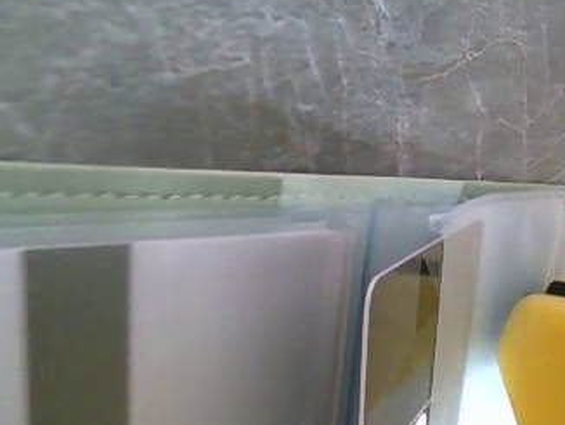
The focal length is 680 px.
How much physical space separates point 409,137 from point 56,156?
6.0 centimetres

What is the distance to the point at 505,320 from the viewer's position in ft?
0.464

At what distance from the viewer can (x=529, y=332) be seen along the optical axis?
123 millimetres

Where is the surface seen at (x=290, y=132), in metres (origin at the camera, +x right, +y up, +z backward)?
(0.001, 0.012, -0.105)

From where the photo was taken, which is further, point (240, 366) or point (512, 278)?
point (512, 278)

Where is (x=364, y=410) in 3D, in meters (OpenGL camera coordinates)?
(0.014, -0.033, -0.112)

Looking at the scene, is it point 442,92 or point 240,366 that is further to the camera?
point 442,92

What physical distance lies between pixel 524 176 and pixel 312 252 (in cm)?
6.1

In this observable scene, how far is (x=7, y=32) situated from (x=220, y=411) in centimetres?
5.8

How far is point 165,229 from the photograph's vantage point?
3.57 inches

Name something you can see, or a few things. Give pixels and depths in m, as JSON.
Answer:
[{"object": "credit card", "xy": [404, 370], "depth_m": 0.120}]

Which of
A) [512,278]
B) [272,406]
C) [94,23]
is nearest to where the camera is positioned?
[94,23]

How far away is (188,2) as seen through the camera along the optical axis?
0.091 meters

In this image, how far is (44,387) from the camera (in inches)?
3.34

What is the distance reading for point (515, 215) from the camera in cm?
13.7

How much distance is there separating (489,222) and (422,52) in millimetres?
37

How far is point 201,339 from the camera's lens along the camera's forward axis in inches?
3.80

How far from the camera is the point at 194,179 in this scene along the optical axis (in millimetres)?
95
